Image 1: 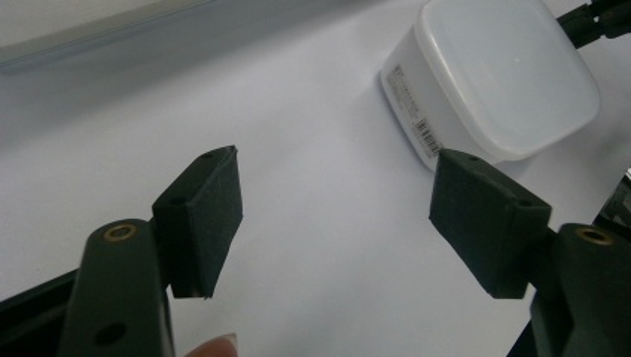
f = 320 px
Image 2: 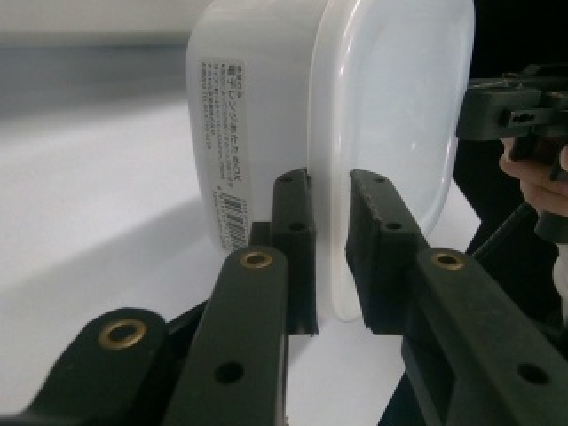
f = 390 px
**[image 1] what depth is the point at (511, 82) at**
7.8in

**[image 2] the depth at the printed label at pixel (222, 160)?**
6.4in

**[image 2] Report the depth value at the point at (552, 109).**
7.0in

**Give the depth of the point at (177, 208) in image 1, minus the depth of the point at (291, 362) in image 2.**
-6.7in

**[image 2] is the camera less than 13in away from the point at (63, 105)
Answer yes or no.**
yes

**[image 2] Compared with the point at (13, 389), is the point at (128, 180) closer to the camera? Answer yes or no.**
no

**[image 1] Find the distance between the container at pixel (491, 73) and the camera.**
7.7in

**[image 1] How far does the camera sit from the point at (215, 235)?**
3.4in

